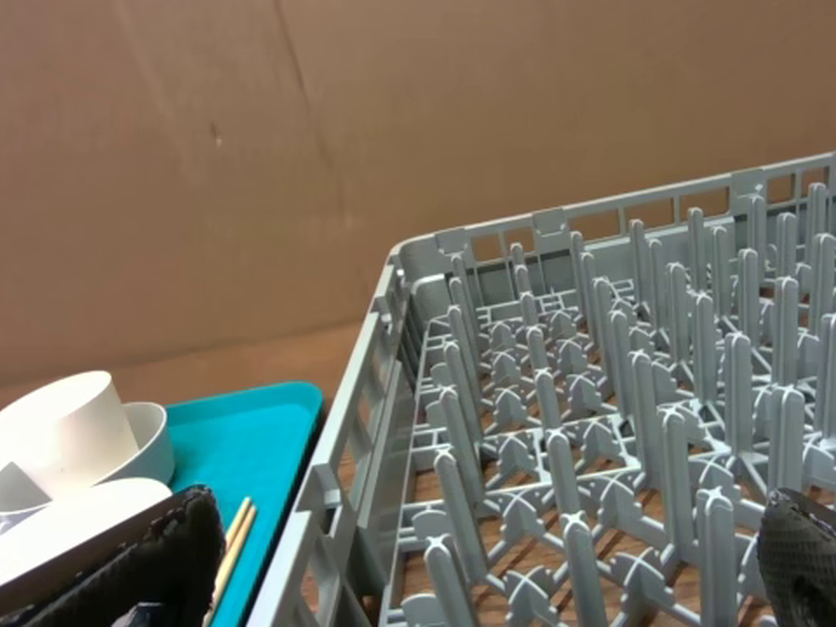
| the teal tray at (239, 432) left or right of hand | left |
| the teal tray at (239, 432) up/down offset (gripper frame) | 0.22 metres down |
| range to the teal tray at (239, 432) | 0.48 metres |
